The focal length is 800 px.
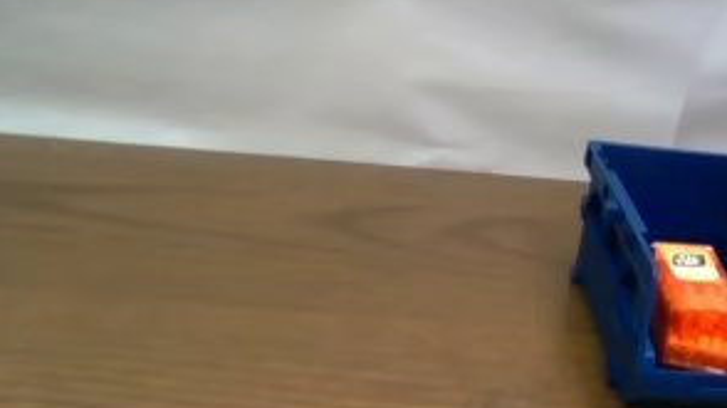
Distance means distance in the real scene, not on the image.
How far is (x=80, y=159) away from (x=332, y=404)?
326mm

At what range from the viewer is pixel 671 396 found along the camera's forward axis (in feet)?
1.17

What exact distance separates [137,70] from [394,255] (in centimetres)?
25.2

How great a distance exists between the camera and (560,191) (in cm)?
60.9

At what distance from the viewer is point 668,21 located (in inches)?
22.23

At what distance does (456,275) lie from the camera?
488mm

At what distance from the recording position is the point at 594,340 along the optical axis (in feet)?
1.42

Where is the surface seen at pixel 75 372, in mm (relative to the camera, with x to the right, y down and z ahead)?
(-136, 81, 388)

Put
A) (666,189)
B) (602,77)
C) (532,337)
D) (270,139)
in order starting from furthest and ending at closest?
(270,139) > (602,77) > (666,189) > (532,337)

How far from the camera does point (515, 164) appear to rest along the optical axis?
62.5 cm

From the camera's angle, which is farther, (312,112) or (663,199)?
(312,112)

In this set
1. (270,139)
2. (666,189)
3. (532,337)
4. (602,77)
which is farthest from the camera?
(270,139)

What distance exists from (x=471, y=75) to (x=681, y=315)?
0.883 feet

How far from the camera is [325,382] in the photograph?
1.277 feet

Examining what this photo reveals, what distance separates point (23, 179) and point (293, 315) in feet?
0.81

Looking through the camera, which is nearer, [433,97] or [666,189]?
[666,189]

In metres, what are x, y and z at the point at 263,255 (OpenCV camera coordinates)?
(-0.060, 0.033, 0.495)

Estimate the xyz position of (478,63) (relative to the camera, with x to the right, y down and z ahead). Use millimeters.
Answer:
(85, -101, 592)

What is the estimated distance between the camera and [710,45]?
0.57 meters

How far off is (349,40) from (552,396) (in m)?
0.31

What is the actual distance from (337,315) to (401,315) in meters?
0.04

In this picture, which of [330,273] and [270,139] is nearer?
[330,273]

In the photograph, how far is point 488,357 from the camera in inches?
16.31
